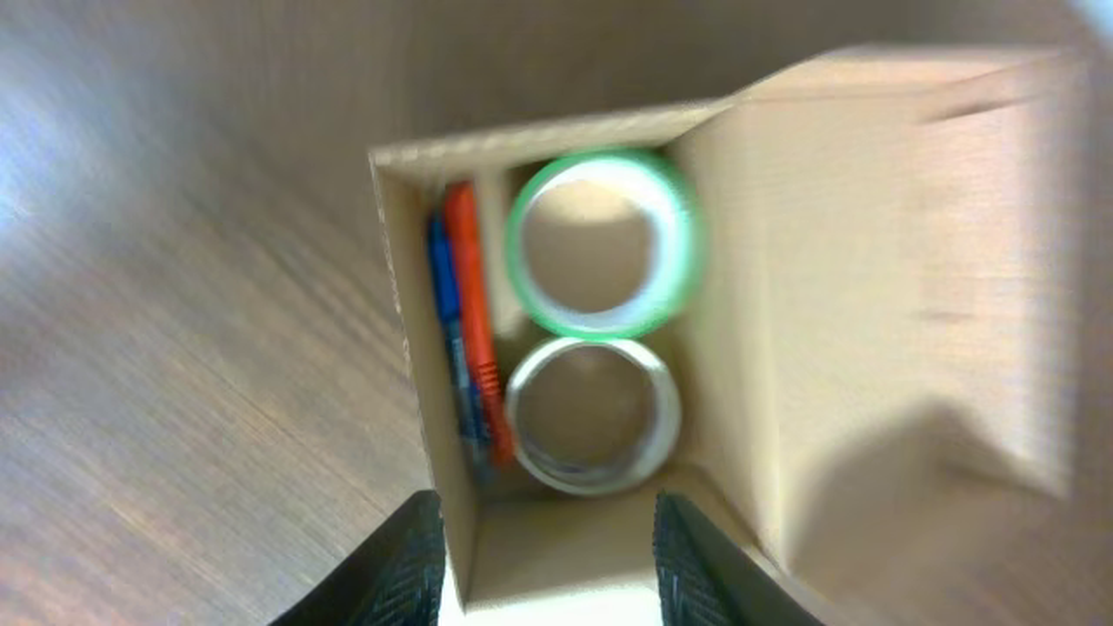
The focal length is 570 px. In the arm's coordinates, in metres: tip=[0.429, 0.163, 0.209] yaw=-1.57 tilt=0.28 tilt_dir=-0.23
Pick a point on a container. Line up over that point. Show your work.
Container: at (574, 548)
Spot straight below the gripper: (528, 309)
Error right in the image ~ 0.021 m
Error up in the image ~ -0.106 m
Image right, in the arm's axes = (cos(yaw), sin(yaw)) = (cos(-1.57), sin(-1.57)) = (0.001, -1.000)
Image up, in the arm's axes = (-sin(yaw), cos(yaw)) = (1.000, 0.001)
Move = error right * image right + error up * image up = 0.021 * (0.001, -1.000) + (-0.106) * (1.000, 0.001) = (-0.106, -0.021) m
Goal = tip + move = (0.429, 0.163) + (-0.106, -0.021) = (0.323, 0.142) m
Distance to move = sqrt((-0.106)**2 + (-0.021)**2) = 0.108 m
Lined up already (within 0.02 m)? 0.108 >= 0.02, so no
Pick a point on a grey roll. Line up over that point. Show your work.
Grey roll: at (592, 475)
Spot straight below the gripper: (528, 309)
Error right in the image ~ 0.037 m
Error up in the image ~ -0.097 m
Image right, in the arm's axes = (cos(yaw), sin(yaw)) = (cos(-1.57), sin(-1.57)) = (0.001, -1.000)
Image up, in the arm's axes = (-sin(yaw), cos(yaw)) = (1.000, 0.001)
Move = error right * image right + error up * image up = 0.037 * (0.001, -1.000) + (-0.097) * (1.000, 0.001) = (-0.097, -0.037) m
Goal = tip + move = (0.429, 0.163) + (-0.097, -0.037) = (0.332, 0.126) m
Distance to move = sqrt((-0.097)**2 + (-0.037)**2) = 0.104 m
Lined up already (within 0.02 m)? 0.104 >= 0.02, so no
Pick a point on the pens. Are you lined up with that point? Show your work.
Pens: at (470, 324)
Spot straight below the gripper: (528, 309)
Error right in the image ~ -0.032 m
Error up in the image ~ -0.005 m
Image right, in the arm's axes = (cos(yaw), sin(yaw)) = (cos(-1.57), sin(-1.57)) = (0.001, -1.000)
Image up, in the arm's axes = (-sin(yaw), cos(yaw)) = (1.000, 0.001)
Move = error right * image right + error up * image up = -0.032 * (0.001, -1.000) + (-0.005) * (1.000, 0.001) = (-0.005, 0.032) m
Goal = tip + move = (0.429, 0.163) + (-0.005, 0.032) = (0.424, 0.195) m
Distance to move = sqrt((-0.005)**2 + 0.032**2) = 0.032 m
Lined up (within 0.02 m)? 0.032 >= 0.02, so no
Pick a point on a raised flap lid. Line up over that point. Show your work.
Raised flap lid: at (835, 298)
Spot straight below the gripper: (528, 309)
Error right in the image ~ 0.133 m
Error up in the image ~ 0.018 m
Image right, in the arm's axes = (cos(yaw), sin(yaw)) = (cos(-1.57), sin(-1.57)) = (0.001, -1.000)
Image up, in the arm's axes = (-sin(yaw), cos(yaw)) = (1.000, 0.001)
Move = error right * image right + error up * image up = 0.133 * (0.001, -1.000) + 0.018 * (1.000, 0.001) = (0.018, -0.133) m
Goal = tip + move = (0.429, 0.163) + (0.018, -0.133) = (0.447, 0.030) m
Distance to move = sqrt(0.018**2 + (-0.133)**2) = 0.134 m
Lined up already (within 0.02 m)? 0.134 >= 0.02, so no
